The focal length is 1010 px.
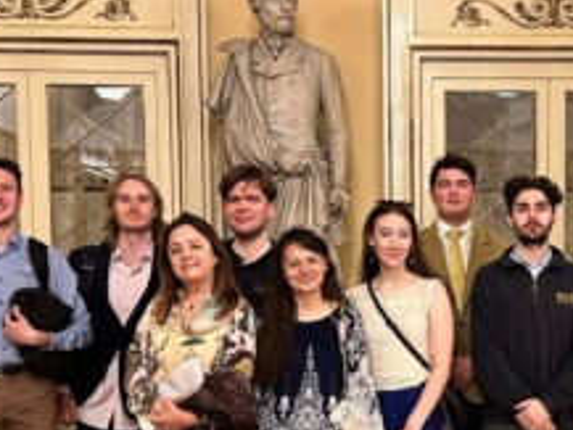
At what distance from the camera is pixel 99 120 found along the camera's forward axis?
5.23m

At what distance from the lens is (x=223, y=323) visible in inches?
118

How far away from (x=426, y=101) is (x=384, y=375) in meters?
2.20

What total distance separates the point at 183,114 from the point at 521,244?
2.27 meters

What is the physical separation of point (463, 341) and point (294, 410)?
75 centimetres

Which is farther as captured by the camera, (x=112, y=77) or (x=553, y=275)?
(x=112, y=77)

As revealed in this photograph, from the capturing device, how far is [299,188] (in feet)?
15.4

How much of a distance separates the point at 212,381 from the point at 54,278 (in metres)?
0.82

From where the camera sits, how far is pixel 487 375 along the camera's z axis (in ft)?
10.6

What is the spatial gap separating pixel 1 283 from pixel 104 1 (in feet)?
7.00

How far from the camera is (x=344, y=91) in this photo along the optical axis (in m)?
5.04

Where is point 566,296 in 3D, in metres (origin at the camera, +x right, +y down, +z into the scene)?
(0.92, 0.27, 3.24)

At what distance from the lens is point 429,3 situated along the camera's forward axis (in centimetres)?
499

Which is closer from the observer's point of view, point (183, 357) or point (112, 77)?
point (183, 357)

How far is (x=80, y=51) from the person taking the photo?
5.20m

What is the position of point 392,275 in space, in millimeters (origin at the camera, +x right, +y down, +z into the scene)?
(336, 192, 3196)

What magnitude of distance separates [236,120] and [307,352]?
1.94 m

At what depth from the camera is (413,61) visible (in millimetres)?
4990

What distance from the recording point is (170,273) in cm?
310

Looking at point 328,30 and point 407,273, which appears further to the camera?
point 328,30

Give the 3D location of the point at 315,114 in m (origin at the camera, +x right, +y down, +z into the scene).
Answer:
(0.14, -0.46, 4.74)
